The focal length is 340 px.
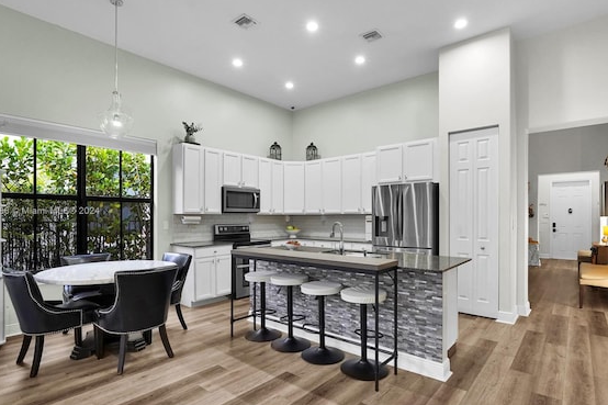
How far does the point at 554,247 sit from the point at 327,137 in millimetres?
7512

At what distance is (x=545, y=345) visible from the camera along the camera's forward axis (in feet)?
10.5

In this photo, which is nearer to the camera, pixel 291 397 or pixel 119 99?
pixel 291 397

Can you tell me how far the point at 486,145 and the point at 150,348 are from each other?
14.2 ft

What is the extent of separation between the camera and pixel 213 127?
5596 mm

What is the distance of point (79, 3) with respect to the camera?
3.60 m

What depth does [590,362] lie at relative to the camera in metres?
2.80

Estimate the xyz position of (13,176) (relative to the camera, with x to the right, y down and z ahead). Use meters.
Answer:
(-3.20, -0.29, 3.80)

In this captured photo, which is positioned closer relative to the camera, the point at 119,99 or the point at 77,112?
the point at 119,99

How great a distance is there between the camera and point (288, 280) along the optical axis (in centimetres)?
316

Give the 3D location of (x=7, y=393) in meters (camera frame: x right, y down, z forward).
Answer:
(-2.15, 1.39, 2.46)

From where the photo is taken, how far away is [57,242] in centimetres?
408

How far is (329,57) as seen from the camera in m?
4.74

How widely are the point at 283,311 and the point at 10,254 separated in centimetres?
307

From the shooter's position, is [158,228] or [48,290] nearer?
[48,290]

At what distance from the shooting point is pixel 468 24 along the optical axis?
389 centimetres

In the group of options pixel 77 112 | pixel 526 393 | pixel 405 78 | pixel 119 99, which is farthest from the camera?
pixel 405 78

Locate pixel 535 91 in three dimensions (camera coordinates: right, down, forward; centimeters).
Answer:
(288, -137, 418)

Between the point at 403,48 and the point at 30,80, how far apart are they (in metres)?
4.41

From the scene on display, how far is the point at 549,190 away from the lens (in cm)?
937

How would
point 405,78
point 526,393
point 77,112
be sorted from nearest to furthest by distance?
point 526,393, point 77,112, point 405,78

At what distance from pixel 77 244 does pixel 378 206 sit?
12.9ft

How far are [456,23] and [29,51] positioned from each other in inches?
187
